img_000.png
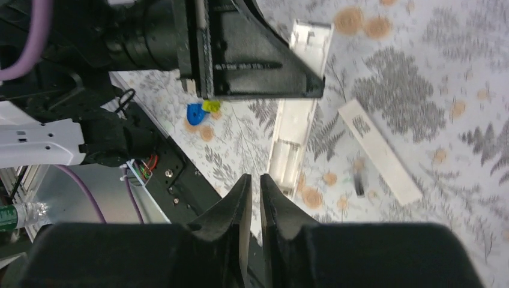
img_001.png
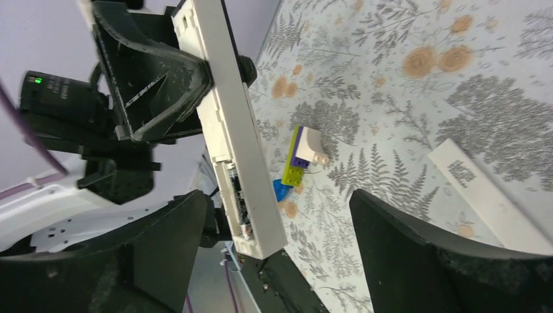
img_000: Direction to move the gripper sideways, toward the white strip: right.
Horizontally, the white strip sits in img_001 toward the right.
